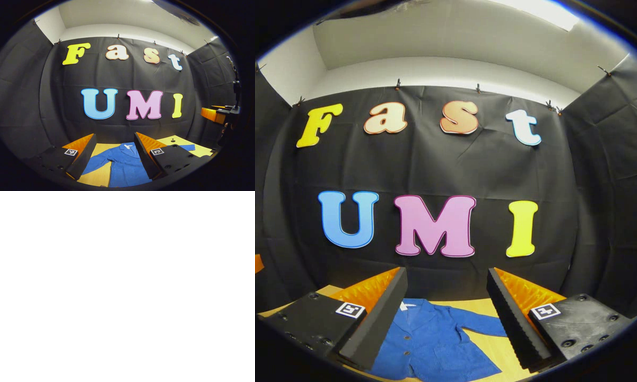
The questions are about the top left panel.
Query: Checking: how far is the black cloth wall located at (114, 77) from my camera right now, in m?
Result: It's 0.743 m away.
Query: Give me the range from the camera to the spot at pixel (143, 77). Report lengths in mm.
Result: The spot at pixel (143, 77) sits about 786 mm away.
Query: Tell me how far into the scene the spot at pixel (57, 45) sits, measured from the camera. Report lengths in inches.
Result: Approximately 23.9 in.
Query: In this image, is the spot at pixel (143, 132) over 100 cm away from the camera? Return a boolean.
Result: False
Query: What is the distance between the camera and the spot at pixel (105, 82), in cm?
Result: About 72.5 cm from the camera.
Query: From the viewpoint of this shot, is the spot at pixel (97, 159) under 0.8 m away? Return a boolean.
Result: True
